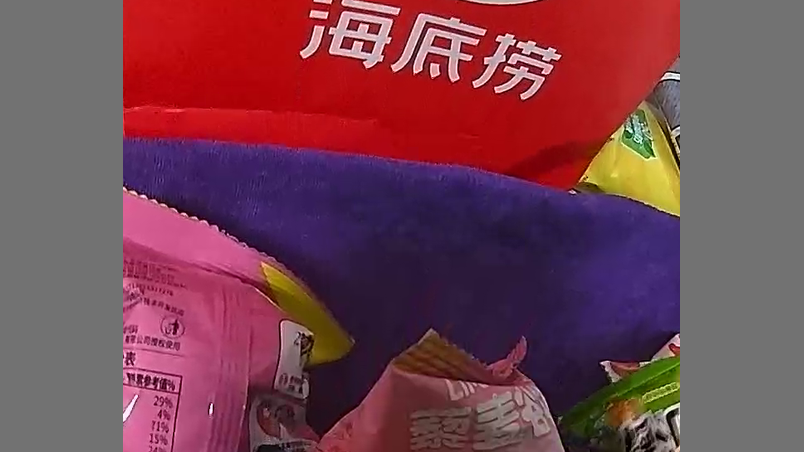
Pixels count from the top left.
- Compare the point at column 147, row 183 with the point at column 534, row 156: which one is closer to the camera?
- The point at column 147, row 183, it seems.
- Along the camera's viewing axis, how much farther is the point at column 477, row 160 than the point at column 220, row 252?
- It's 8.8 cm deeper.
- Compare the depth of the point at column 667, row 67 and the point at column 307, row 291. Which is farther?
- It would be the point at column 667, row 67.
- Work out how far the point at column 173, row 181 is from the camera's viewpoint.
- Somewhere near 17.9 cm.
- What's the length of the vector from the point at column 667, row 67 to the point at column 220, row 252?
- About 19.7 cm, straight-line.
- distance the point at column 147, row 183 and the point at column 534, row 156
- I get 16.6 cm.
